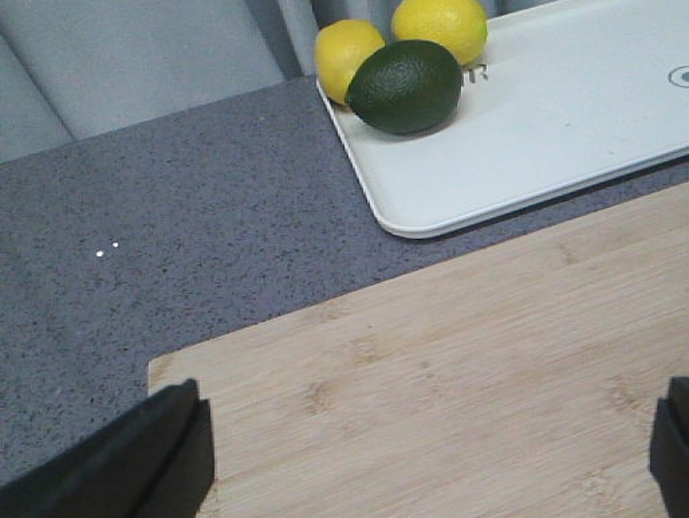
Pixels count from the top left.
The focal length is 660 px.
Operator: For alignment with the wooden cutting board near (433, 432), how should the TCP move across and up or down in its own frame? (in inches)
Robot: right by 0.2 inches, then down by 3.8 inches
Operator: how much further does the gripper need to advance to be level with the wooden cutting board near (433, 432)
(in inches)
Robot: 6.0 inches
